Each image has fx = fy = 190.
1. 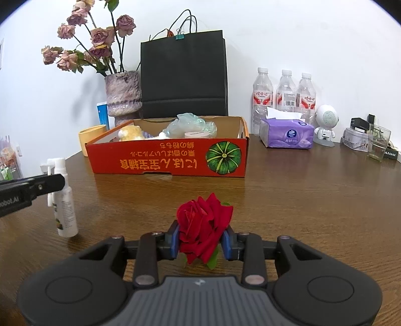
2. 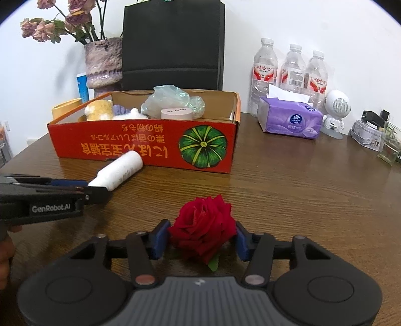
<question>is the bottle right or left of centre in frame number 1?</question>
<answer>right</answer>
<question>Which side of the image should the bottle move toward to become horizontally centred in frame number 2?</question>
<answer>right</answer>
